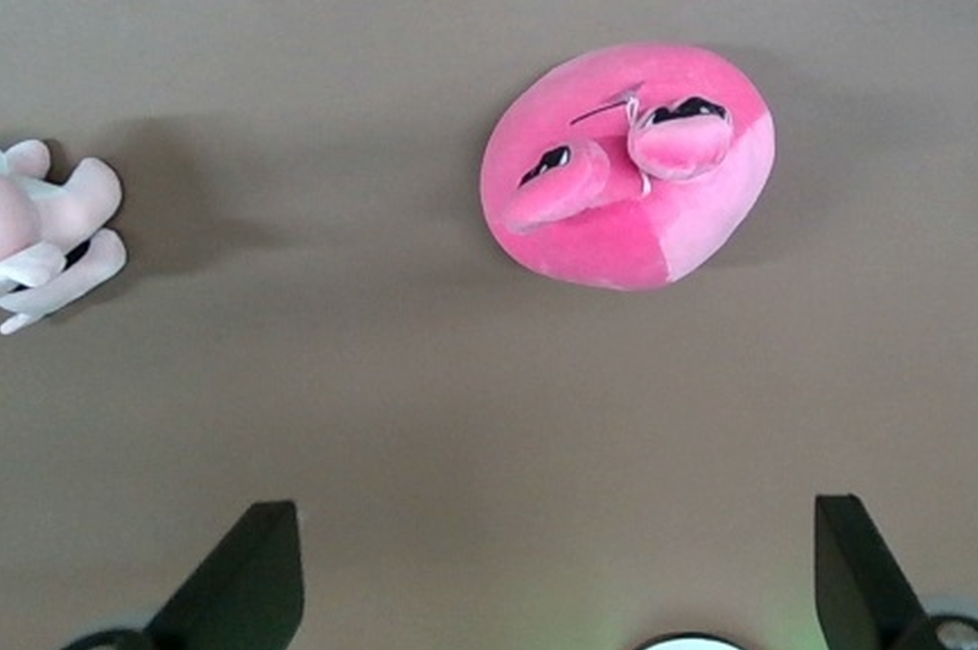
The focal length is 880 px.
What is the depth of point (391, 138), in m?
0.633
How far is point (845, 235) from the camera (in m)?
0.636
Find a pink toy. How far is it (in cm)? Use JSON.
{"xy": [629, 163], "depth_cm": 46.6}
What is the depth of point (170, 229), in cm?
65.7
